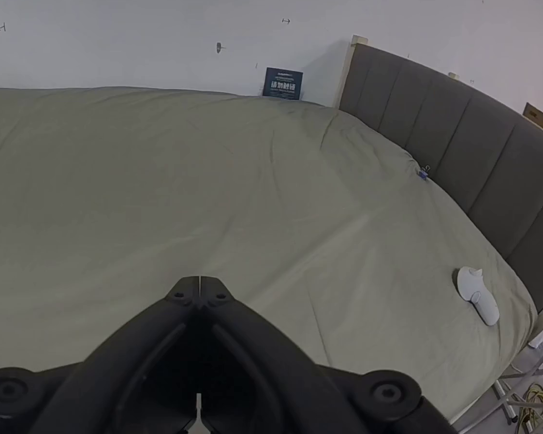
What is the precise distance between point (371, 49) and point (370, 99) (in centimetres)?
21.4

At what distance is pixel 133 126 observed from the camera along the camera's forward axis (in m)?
0.63

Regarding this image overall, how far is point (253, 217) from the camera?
485mm

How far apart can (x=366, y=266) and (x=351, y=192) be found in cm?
20.5

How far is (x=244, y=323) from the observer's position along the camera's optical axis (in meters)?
0.08

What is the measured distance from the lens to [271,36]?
3.205 feet

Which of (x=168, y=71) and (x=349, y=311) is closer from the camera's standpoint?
(x=349, y=311)

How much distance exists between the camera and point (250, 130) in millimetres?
755

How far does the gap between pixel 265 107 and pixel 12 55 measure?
1.12m

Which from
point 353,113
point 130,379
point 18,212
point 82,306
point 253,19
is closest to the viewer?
point 130,379

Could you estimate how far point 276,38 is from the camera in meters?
0.99

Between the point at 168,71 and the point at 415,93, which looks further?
the point at 168,71

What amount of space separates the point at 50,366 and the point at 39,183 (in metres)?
0.35

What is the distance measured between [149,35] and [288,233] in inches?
36.79

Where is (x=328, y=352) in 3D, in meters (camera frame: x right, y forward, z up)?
(0.081, 0.337, -0.176)

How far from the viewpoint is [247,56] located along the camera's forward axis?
39.59 inches

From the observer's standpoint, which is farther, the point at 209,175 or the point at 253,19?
the point at 253,19

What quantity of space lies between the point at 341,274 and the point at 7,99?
1.13m

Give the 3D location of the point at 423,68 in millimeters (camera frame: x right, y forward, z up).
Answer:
(514, 721, 426)

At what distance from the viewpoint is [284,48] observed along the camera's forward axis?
3.370 feet

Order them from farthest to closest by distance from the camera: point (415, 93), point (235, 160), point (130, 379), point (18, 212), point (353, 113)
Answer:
point (353, 113)
point (415, 93)
point (235, 160)
point (18, 212)
point (130, 379)

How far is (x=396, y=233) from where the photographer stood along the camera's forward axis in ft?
1.78

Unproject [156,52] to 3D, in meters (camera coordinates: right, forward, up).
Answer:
(-0.434, 0.874, 0.645)
